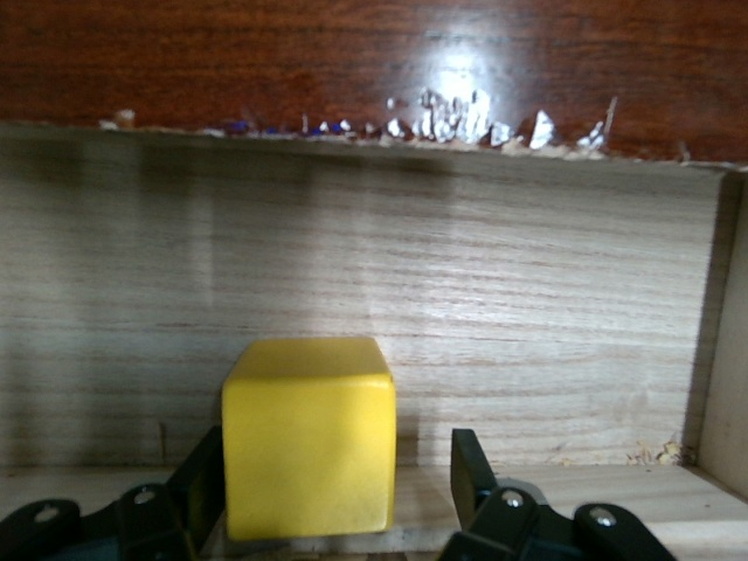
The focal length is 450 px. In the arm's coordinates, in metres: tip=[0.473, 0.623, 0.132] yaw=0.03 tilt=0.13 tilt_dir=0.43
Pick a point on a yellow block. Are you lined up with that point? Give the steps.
Yellow block: at (310, 450)
Spot straight below the gripper: (347, 446)
Error right in the image ≈ -0.013 m
Error up in the image ≈ 0.015 m
Image right, in the arm's axes = (cos(yaw), sin(yaw)) = (cos(0.03), sin(0.03)) = (1.000, 0.030)
Image up, in the arm's axes = (-sin(yaw), cos(yaw)) = (-0.030, 1.000)
Move = error right · image right + error up · image up = -0.013 · (1.000, 0.030) + 0.015 · (-0.030, 1.000) = (-0.013, 0.015) m
Target = tip + move = (0.473, 0.623) + (-0.013, 0.015) = (0.460, 0.638) m
Length of the move = √((-0.013)² + 0.015²) = 0.01985 m
Lined up (within 0.02 m)? 0.01985 < 0.02, so yes
